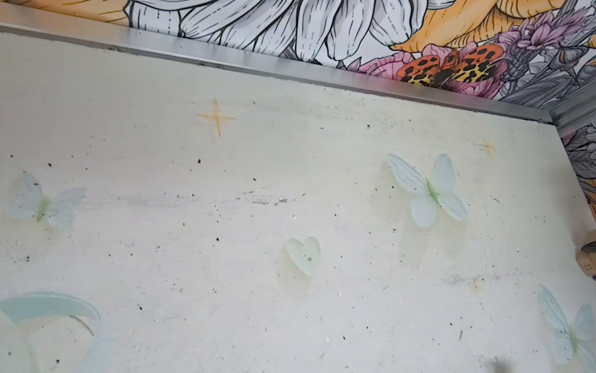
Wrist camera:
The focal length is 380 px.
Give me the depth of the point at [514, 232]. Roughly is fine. 48 cm.
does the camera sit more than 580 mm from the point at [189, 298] No.
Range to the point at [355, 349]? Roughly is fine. 32 cm.
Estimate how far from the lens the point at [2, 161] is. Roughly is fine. 25 cm.
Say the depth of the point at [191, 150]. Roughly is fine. 32 cm.
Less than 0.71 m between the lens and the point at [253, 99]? Yes.
